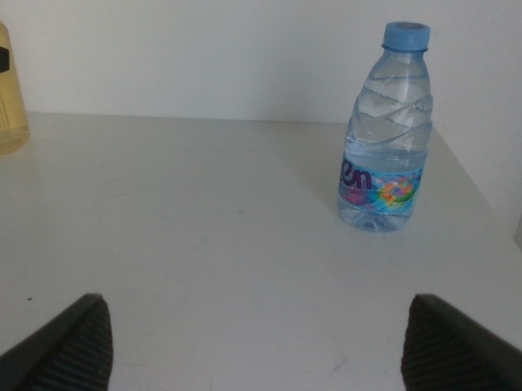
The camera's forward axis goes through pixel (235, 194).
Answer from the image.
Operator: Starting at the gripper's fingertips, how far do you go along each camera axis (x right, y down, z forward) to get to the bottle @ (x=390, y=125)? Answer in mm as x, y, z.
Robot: (113, -85, 260)
